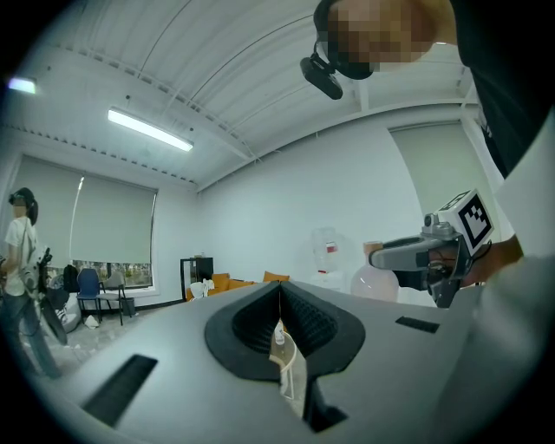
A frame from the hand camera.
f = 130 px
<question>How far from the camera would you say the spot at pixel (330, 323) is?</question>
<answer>around 54 millimeters</answer>
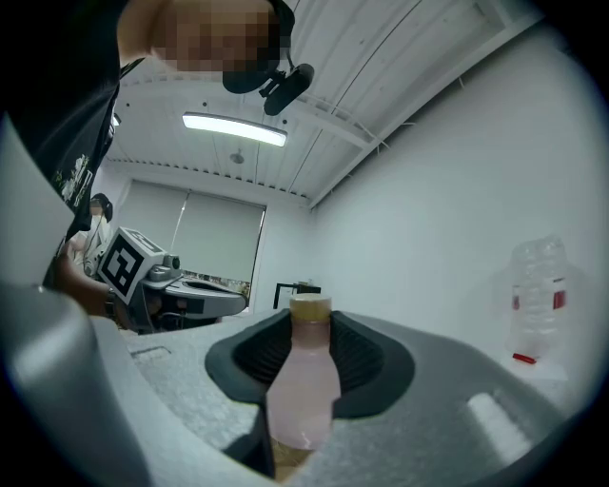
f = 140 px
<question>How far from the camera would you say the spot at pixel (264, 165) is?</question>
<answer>around 2361 millimeters</answer>
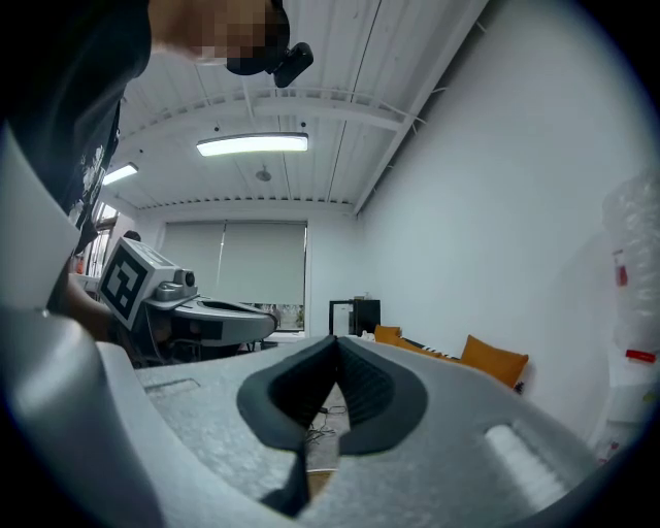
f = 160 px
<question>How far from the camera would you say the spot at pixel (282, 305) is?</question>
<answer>around 2891 millimeters</answer>
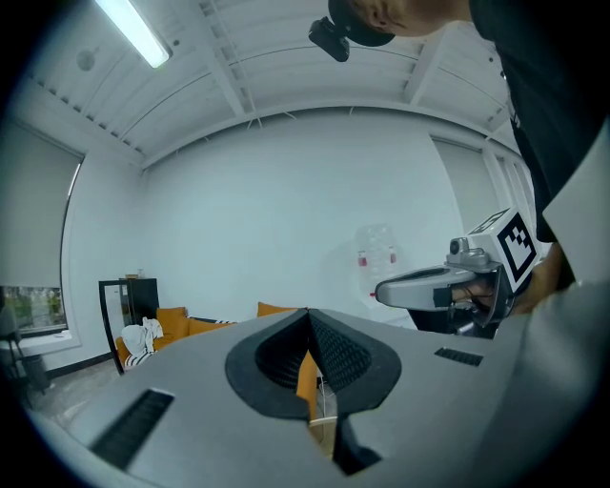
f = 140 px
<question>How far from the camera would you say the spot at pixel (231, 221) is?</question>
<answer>around 1309 millimeters</answer>
